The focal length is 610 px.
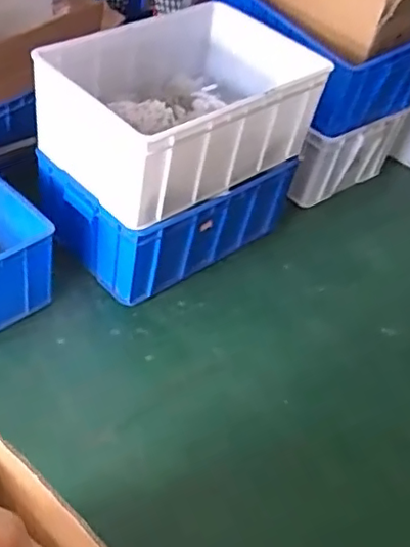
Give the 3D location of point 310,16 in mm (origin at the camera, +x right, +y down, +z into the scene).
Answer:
(277, -691, 1752)

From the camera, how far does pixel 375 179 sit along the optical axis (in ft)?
6.94

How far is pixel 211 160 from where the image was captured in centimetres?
138.3

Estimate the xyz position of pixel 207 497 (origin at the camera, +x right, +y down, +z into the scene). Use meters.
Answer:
(0.003, 0.437, 1.168)

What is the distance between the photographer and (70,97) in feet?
4.52

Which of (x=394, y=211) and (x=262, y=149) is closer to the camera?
(x=262, y=149)

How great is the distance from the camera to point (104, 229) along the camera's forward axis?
4.765 ft

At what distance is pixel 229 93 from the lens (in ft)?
5.21

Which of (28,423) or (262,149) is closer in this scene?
(28,423)

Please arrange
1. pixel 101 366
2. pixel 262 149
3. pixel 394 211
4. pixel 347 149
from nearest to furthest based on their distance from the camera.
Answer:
pixel 101 366 → pixel 262 149 → pixel 347 149 → pixel 394 211

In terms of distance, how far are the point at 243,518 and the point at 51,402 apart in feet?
1.49

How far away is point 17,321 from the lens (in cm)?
140.1

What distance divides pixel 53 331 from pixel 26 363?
0.12 metres

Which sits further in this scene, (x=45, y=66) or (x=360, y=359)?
(x=360, y=359)

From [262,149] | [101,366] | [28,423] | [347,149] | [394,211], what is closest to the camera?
[28,423]

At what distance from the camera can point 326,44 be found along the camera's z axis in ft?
5.57

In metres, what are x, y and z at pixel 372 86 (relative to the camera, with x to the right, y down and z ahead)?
(0.434, -0.489, 1.715)

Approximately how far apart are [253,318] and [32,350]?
562 millimetres

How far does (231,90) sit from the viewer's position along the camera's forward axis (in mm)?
1626

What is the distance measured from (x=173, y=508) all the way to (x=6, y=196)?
81.0cm

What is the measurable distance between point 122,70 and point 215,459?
953 mm

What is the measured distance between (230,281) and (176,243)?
21.7 cm

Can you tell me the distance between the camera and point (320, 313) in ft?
5.35
